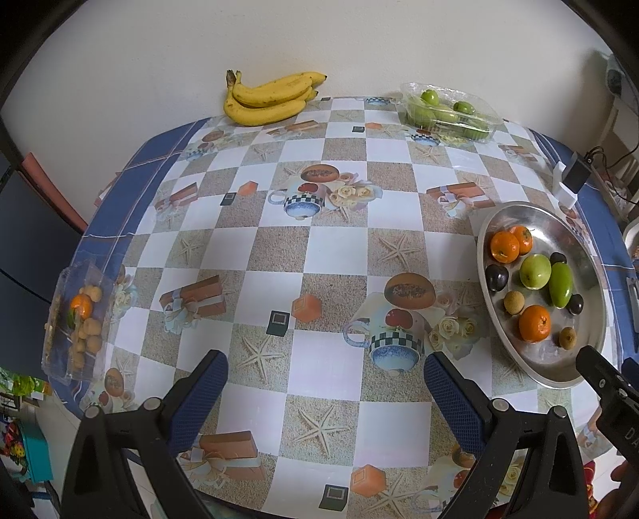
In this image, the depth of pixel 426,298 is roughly 233 mm.
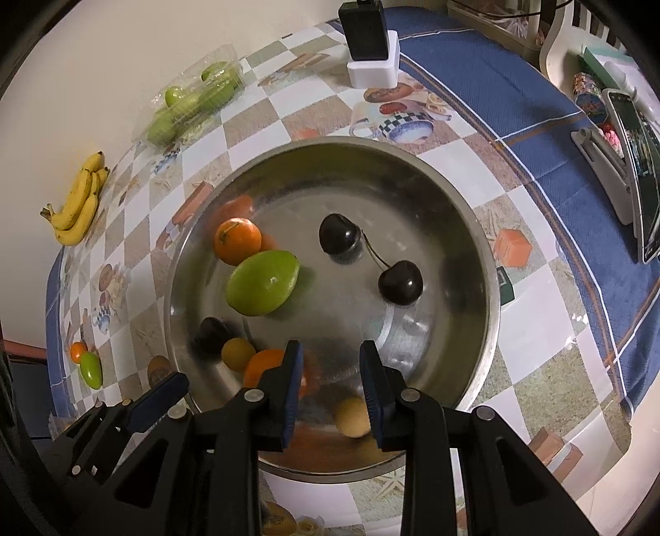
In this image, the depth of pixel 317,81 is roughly 228 mm.
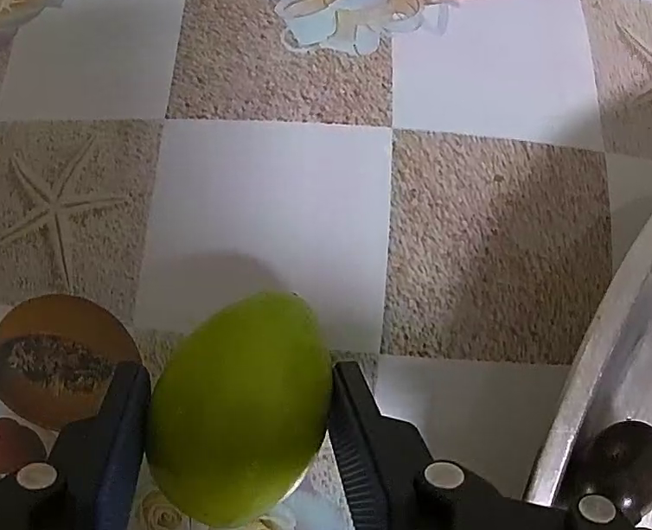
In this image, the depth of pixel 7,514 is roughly 59 mm.
